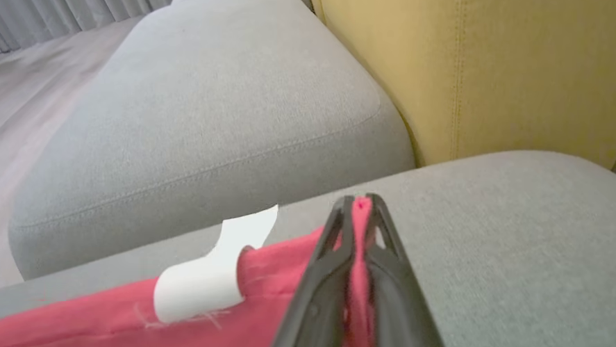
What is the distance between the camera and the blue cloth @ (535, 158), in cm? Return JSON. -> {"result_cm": null}
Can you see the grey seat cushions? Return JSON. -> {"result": true}
